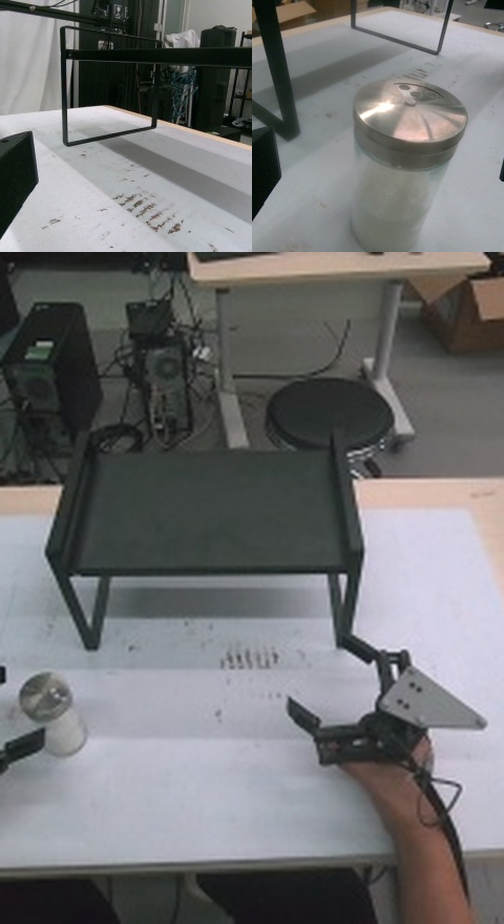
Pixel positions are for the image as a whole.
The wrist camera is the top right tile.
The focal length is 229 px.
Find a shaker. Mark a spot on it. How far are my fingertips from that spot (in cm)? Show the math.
Where the fingertips would meet: pixel (386, 141), depth ≈ 11.4 cm
Shaker: pixel (403, 166), depth ≈ 8.9 cm
Forward = object depth − fingertip depth = 8.9 − 11.4 = -2.5 cm
Right of the fingertips ≈ 0.5 cm
Down from the fingertips ≈ 0.8 cm
Distance = √(forward² + right² + down²) = √((-2.5)² + 0.5² + 0.8²) = 2.7 cm
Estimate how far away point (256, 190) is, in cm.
7.0
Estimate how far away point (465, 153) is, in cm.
22.2
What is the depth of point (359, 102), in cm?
9.9
